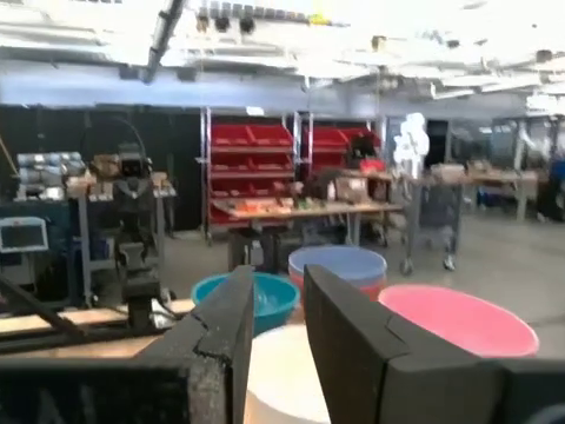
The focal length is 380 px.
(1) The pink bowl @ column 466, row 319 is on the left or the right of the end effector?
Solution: Right
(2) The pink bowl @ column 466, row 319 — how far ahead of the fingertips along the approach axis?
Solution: ~26.8 cm
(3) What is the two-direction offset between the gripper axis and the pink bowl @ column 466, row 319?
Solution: Right: 24.6 cm and down: 21.1 cm
